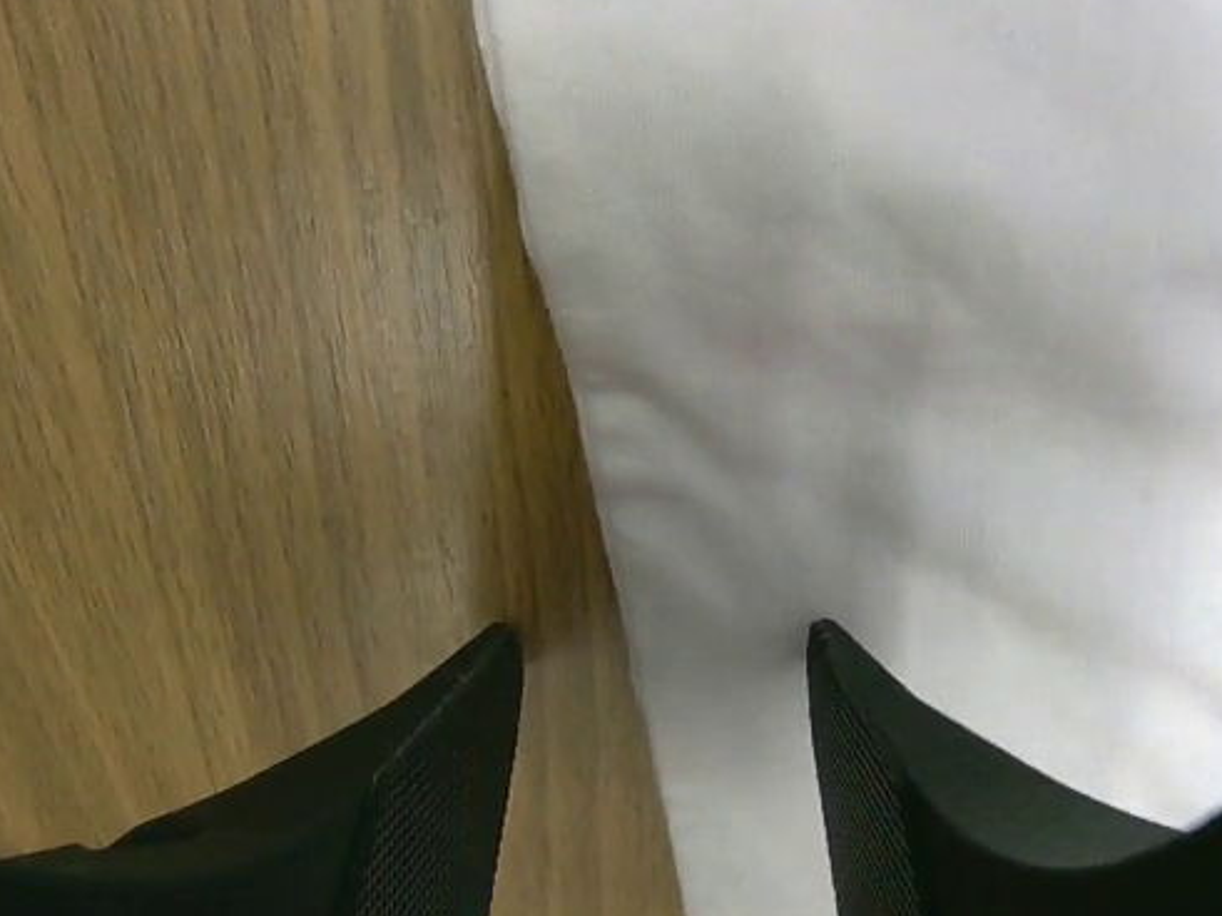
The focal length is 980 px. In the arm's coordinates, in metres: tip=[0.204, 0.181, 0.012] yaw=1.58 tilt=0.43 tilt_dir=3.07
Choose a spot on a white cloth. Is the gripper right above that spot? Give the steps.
White cloth: at (1016, 270)
Spot straight below the gripper: (658, 633)
Offset right in the picture ≈ 0.049 m
Offset up in the picture ≈ 0.056 m
Picture right, in the arm's axes = (cos(yaw), sin(yaw)) = (cos(1.58), sin(1.58)) = (-0.009, 1.000)
Picture up, in the arm's axes = (-sin(yaw), cos(yaw)) = (-1.000, -0.009)
Move = offset right * picture right + offset up * picture up = 0.049 * (-0.009, 1.000) + 0.056 * (-1.000, -0.009) = (-0.056, 0.048) m
New position = tip + move = (0.204, 0.181) + (-0.056, 0.048) = (0.148, 0.229) m
Distance to move = sqrt((-0.056)^2 + 0.048^2) = 0.074 m
Lined up (within 0.02 m)? 0.074 >= 0.02, so no
